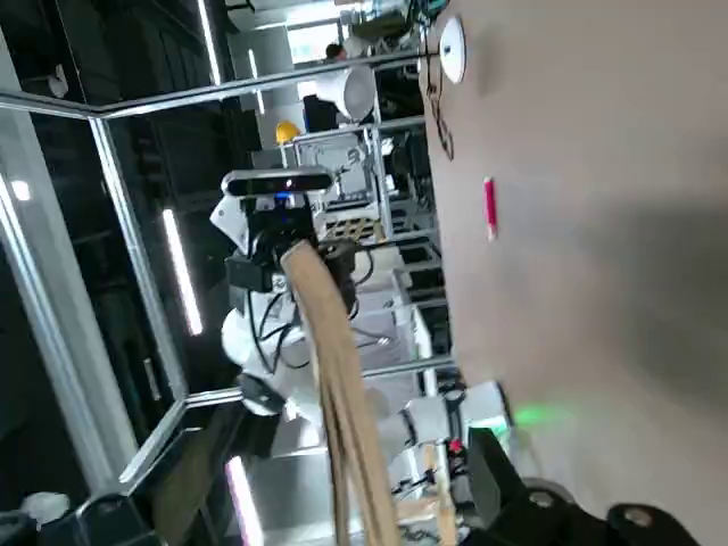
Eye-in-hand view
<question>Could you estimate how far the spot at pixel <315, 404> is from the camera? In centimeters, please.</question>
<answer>~99.8 cm</answer>
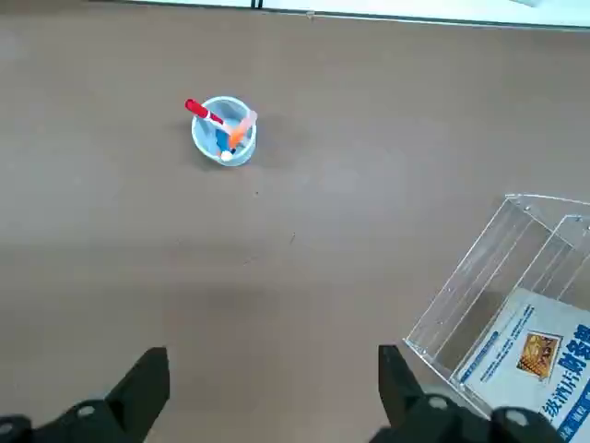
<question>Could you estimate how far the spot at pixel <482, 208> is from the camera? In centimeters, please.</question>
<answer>~62.3 cm</answer>
